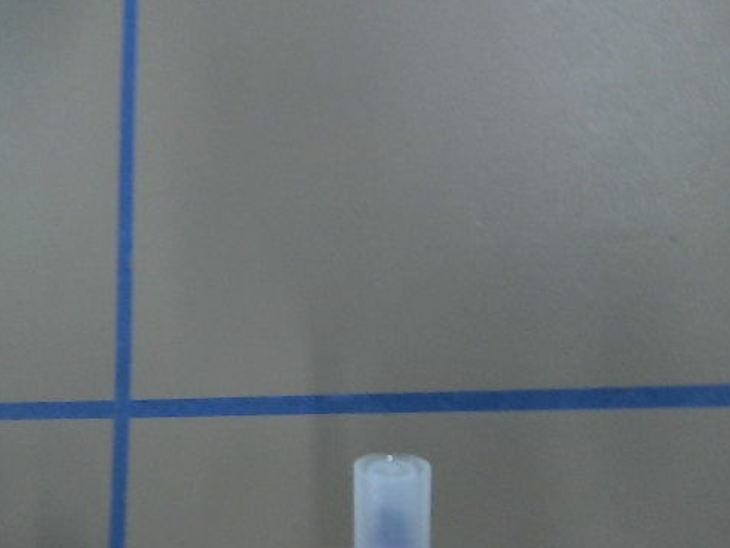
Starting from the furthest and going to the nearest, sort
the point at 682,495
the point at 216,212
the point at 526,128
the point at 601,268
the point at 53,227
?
the point at 53,227, the point at 216,212, the point at 526,128, the point at 601,268, the point at 682,495

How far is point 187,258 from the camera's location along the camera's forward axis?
433 millimetres

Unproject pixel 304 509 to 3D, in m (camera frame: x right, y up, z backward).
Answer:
(-0.032, -0.126, -0.375)

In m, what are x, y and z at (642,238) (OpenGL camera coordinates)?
(0.143, 0.018, -0.369)

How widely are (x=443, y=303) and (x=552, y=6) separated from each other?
7.35 inches

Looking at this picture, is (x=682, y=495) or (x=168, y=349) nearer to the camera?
(x=682, y=495)

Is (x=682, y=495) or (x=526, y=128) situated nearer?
(x=682, y=495)

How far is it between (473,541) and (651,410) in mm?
108

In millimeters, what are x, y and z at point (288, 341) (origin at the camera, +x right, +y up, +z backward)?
(-44, -39, -402)

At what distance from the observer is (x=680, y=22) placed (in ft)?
1.296

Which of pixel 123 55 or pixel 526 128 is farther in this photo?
pixel 123 55

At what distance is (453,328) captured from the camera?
15.00 inches

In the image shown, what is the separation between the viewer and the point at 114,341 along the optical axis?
1.409ft

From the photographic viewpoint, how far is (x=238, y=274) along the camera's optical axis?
1.382 feet

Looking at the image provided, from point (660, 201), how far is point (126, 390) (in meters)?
0.320

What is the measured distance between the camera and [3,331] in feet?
1.490

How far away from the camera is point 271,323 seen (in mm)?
408

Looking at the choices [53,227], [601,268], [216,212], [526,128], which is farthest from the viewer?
[53,227]

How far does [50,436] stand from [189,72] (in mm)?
252

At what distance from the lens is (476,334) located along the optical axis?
37.7 cm

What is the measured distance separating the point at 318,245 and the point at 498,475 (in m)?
0.162

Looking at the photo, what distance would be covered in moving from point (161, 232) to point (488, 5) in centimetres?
24.4

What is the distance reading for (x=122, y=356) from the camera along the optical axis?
42.6 cm
